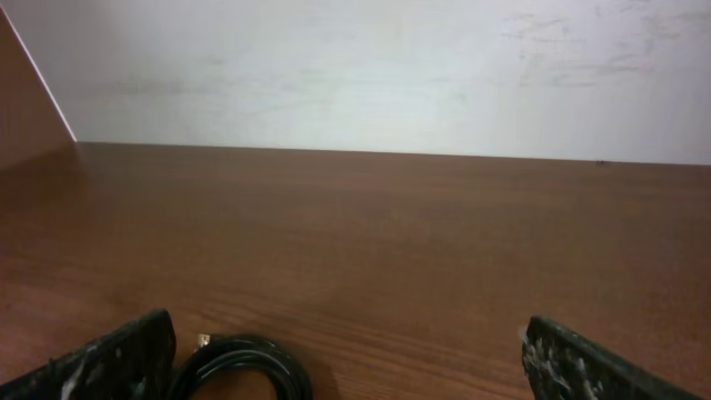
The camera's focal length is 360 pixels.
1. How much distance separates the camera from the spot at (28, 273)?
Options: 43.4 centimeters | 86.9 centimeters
43.4 centimeters
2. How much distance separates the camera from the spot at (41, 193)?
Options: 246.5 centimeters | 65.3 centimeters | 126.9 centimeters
65.3 centimeters
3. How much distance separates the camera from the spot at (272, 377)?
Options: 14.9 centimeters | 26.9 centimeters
26.9 centimeters
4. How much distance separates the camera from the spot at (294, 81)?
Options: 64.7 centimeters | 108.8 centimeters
64.7 centimeters
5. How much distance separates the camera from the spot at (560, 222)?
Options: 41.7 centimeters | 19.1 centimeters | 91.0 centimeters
41.7 centimeters
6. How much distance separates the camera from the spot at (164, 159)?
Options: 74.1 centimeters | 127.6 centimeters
74.1 centimeters
